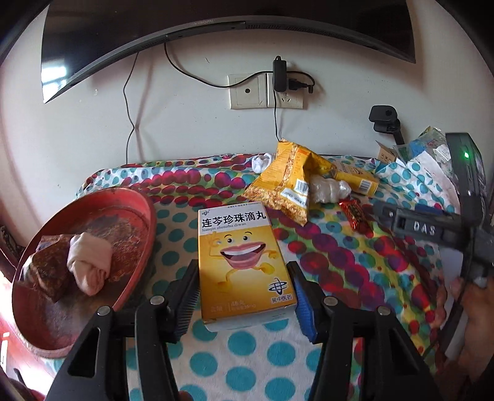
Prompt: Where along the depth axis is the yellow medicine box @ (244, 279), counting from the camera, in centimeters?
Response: 9.9 cm

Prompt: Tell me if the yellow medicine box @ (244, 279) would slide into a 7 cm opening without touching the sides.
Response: yes

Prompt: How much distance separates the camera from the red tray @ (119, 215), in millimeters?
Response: 295 mm

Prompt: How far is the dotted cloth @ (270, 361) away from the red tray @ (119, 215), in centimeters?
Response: 32.8 cm

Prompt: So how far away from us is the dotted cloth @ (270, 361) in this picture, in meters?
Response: 0.125 m

